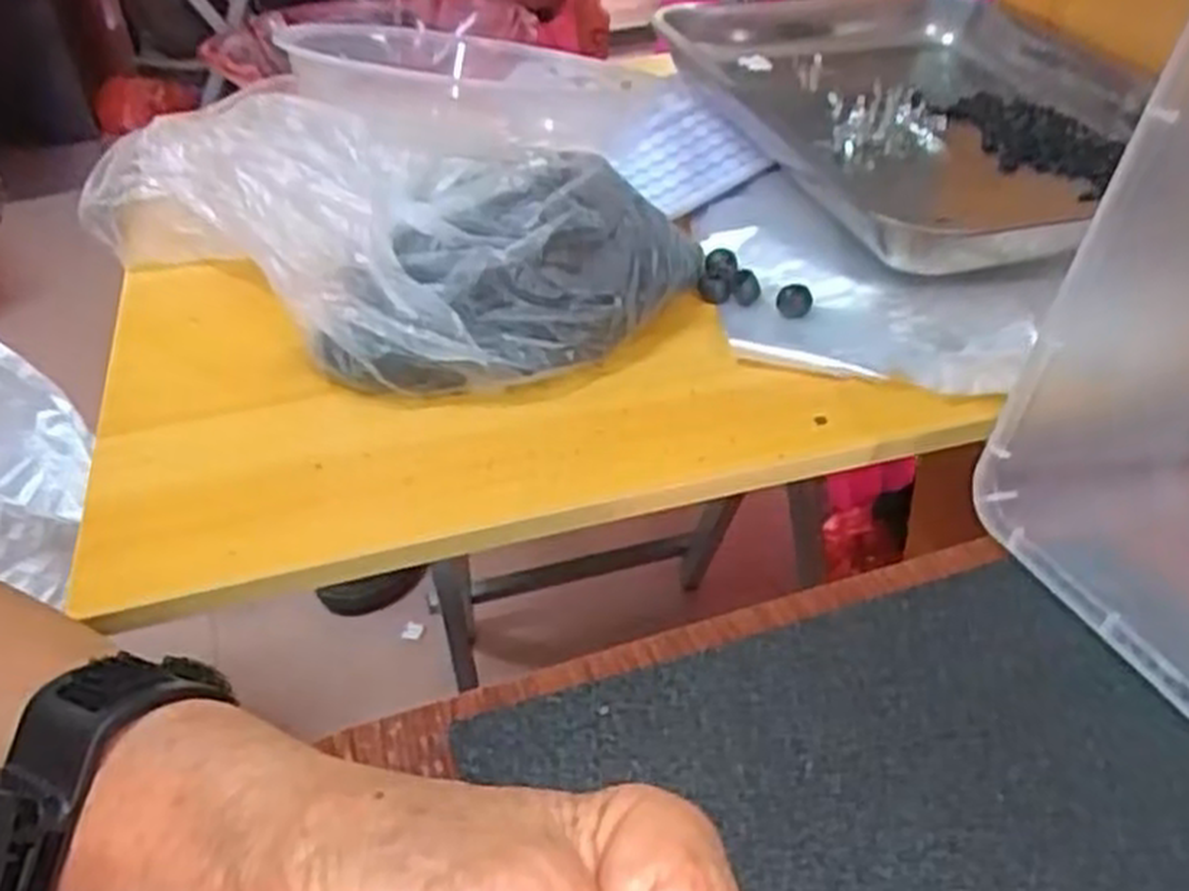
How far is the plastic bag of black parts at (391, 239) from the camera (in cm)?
48.3
